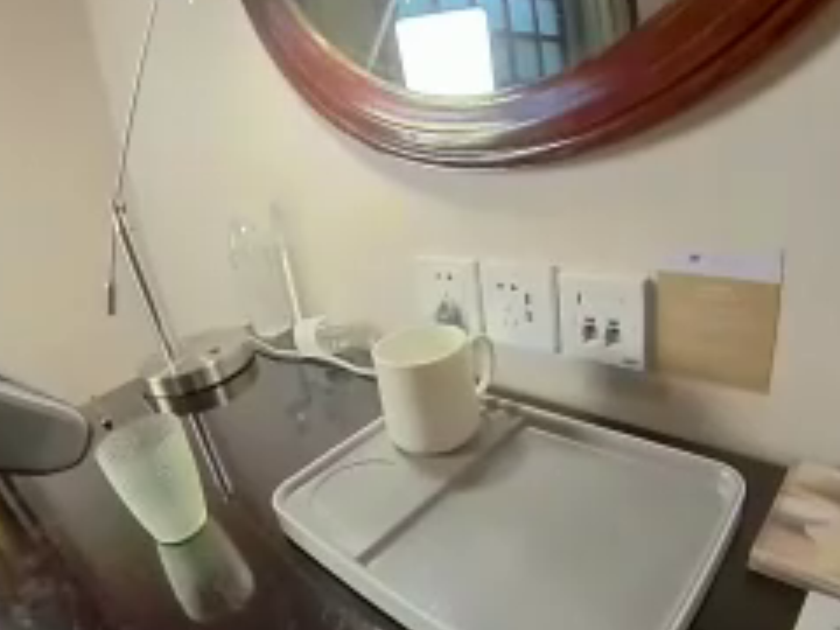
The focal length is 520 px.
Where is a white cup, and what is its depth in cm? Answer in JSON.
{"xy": [432, 383], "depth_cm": 42.4}
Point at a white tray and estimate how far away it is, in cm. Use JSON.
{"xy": [561, 537], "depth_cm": 35.5}
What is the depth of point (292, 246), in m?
0.810
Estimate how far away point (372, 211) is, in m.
0.641
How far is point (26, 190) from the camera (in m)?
1.050
